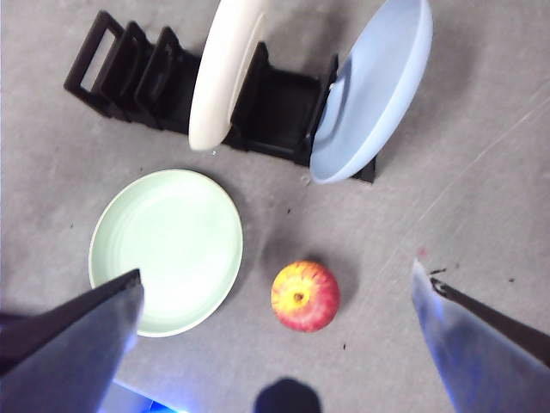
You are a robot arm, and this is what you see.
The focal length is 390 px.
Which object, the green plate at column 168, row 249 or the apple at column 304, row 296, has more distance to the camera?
green plate
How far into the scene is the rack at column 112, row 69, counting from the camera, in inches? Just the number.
19.2
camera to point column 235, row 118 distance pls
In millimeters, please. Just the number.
430
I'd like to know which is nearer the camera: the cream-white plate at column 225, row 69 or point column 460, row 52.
cream-white plate at column 225, row 69
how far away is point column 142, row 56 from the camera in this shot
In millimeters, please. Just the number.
519
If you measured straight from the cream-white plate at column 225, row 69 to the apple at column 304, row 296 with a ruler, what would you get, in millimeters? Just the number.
224
